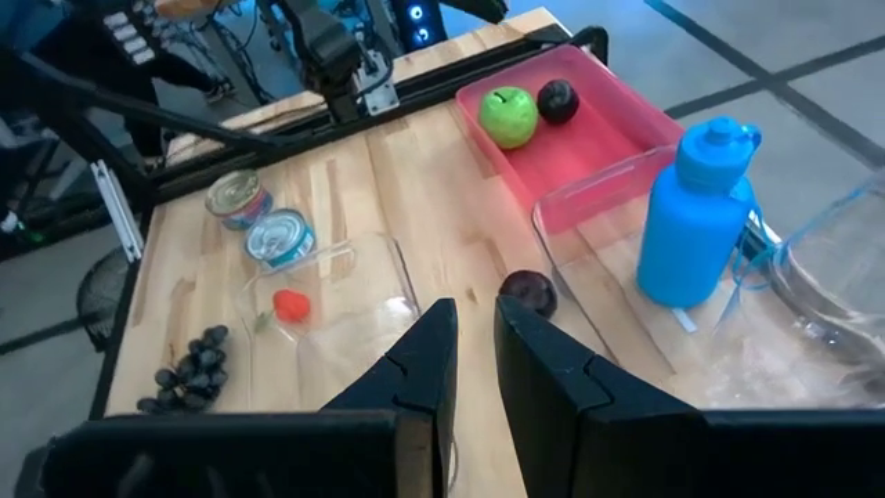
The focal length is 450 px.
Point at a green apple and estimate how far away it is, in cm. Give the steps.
Location: (508, 108)
Endpoints: (508, 87), (508, 148)
Apparent size = 148 - 87 = 61 px
Real size: about 7.8 cm
Distance from the camera = focal length * real size / apparent size = 450 * 7.8 / 61 = 57.5 cm
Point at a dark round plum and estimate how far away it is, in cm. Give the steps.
Location: (527, 284)
Endpoints: (507, 277), (556, 303)
Apparent size = sqrt((556 - 507)^2 + (303 - 277)^2) = 55 px
Real size: about 5.3 cm
Distance from the camera = focal length * real size / apparent size = 450 * 5.3 / 55 = 43.4 cm
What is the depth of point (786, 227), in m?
1.407
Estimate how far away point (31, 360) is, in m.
1.774
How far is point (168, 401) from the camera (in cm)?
45.2
